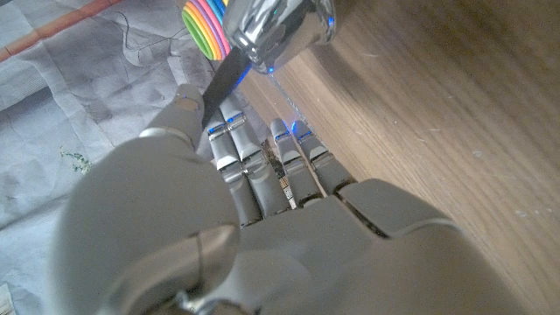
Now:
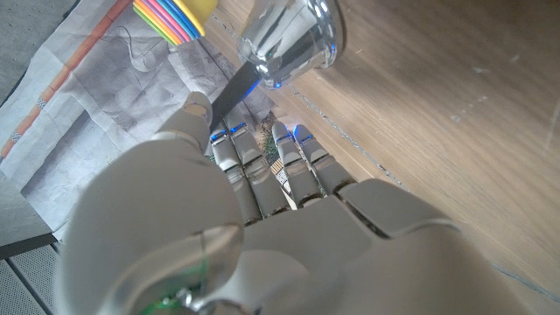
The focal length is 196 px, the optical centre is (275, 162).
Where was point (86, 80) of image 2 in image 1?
[59, 54]
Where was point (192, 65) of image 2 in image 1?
[193, 74]
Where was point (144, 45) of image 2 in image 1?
[143, 39]
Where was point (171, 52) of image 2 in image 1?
[173, 55]
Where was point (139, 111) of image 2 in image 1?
[119, 105]
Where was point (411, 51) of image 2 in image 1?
[506, 149]
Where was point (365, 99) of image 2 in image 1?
[410, 166]
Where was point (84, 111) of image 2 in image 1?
[46, 87]
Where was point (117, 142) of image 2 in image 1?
[81, 132]
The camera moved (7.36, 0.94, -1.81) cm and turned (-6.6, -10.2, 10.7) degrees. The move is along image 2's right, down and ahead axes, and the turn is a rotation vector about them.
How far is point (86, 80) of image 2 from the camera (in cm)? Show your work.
Same point in image 1: (59, 54)
Lens distortion: small, but non-square pixels can throw off triangulation
Depth: about 67.7 cm
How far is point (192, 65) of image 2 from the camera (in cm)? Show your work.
Same point in image 1: (193, 74)
Lens distortion: small, but non-square pixels can throw off triangulation
Depth: about 63.2 cm
